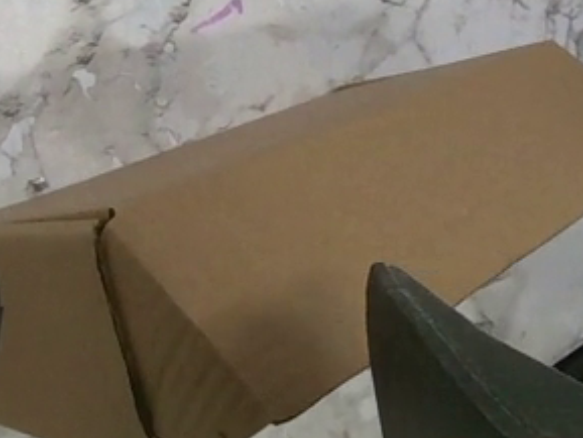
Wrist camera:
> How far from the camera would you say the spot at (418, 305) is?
4.9 inches
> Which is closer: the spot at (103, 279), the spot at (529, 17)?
the spot at (103, 279)
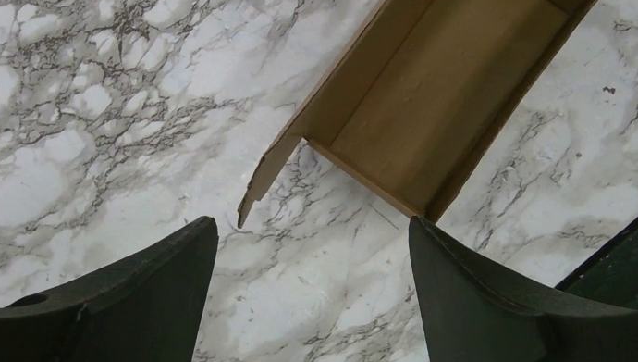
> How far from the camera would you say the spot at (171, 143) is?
12.4 inches
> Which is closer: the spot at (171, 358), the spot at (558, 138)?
the spot at (171, 358)
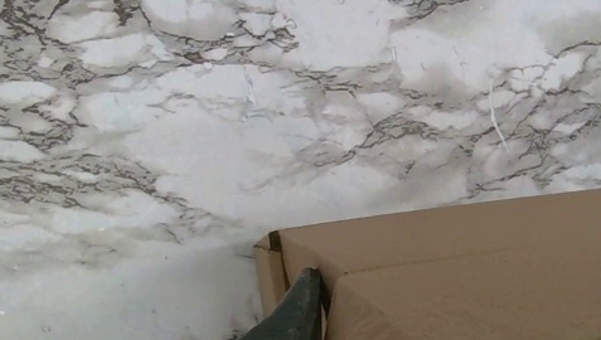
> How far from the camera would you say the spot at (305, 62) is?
10.3 inches
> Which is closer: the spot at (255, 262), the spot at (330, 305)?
the spot at (330, 305)
